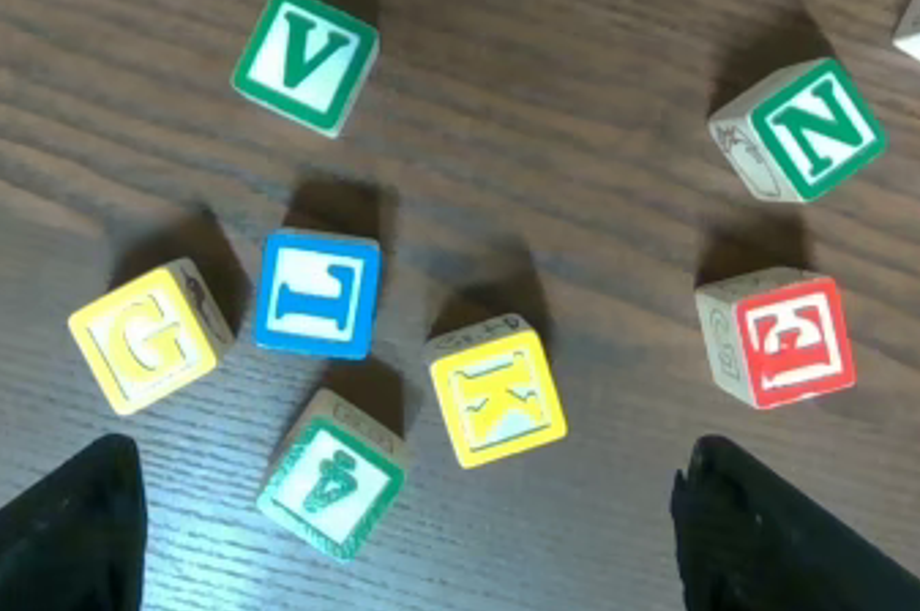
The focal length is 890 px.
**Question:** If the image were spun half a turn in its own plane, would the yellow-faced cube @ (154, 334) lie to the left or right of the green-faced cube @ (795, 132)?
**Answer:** right

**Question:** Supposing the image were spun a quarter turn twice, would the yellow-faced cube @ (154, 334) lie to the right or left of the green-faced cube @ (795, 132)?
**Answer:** right

